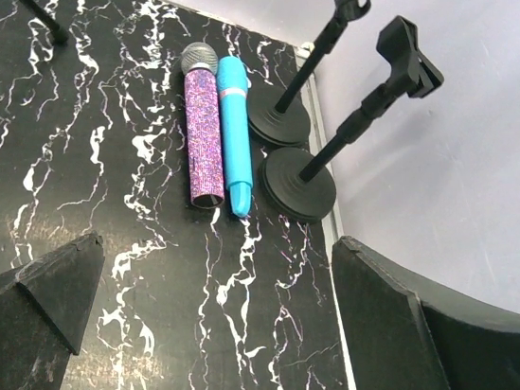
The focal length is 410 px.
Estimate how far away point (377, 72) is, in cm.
58.5
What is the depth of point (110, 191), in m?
0.44
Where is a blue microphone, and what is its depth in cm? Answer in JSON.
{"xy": [235, 130], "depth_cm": 50.8}
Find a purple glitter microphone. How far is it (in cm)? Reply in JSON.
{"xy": [203, 134], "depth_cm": 48.3}
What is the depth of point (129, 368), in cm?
35.7
